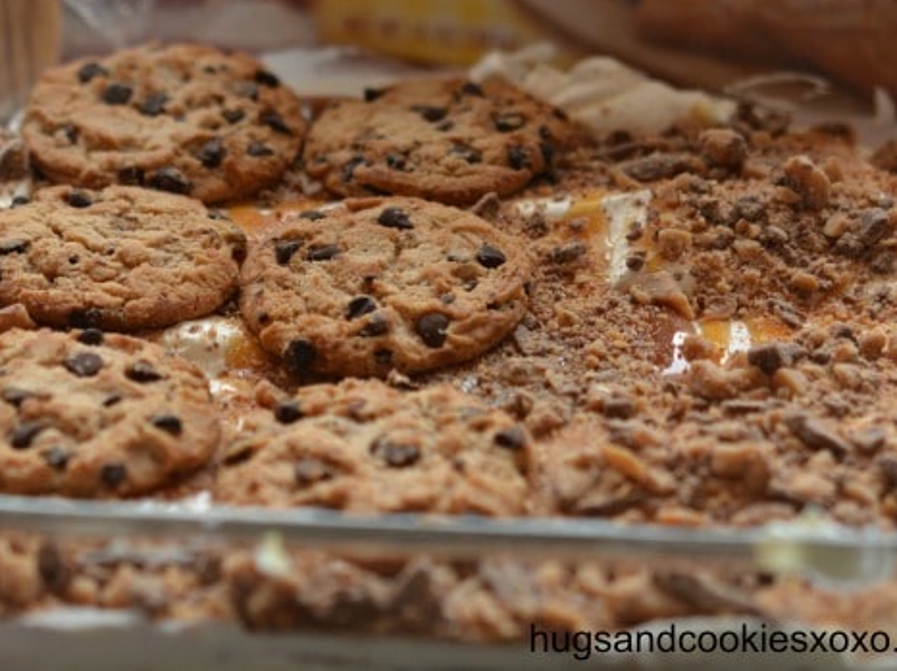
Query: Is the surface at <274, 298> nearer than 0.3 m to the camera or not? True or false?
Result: false
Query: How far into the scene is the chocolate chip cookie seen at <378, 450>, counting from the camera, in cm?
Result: Depth: 47.0 cm.
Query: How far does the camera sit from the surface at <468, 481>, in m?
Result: I'd estimate 0.464 m.
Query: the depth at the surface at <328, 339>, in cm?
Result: The surface at <328, 339> sits about 50.8 cm away.
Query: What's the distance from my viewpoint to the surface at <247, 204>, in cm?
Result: The camera is 57.3 cm from the surface at <247, 204>.
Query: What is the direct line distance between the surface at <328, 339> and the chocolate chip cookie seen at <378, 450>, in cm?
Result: 4.3 cm
